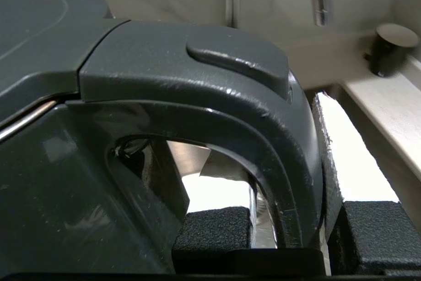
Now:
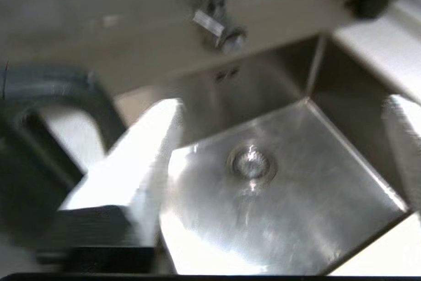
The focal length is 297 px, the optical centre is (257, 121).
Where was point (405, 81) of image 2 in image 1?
[408, 145]
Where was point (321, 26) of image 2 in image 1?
[337, 77]
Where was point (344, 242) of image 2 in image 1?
out of view
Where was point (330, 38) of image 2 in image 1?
[344, 88]
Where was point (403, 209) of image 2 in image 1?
hidden
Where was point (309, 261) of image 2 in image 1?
out of view
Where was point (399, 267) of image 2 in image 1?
out of view
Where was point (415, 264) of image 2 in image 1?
out of view
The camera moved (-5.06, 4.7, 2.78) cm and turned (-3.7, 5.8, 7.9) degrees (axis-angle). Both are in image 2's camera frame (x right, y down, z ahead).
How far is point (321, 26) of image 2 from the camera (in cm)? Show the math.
Match in image 1: (337, 77)
Lens distortion: small
With the camera's turn undone = (337, 77) rotated by (3.7, -5.8, -7.9) degrees = (298, 50)
Shift in y = 50 - 26 = 24 px
Pixels from centre = 50 - 121 = -71 px
Depth = (focal length * move down - pixels from centre * move ahead) / shift = (297 * 4.7 - (-71) * 2.78) / 24 = (1395.9 - (-197.38)) / 24 = 1593.28 / 24 = 66.4 cm
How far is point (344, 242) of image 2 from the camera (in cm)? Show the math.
Match in image 1: out of view, so can't triangulate
Estimated depth ≈ 59.0 cm
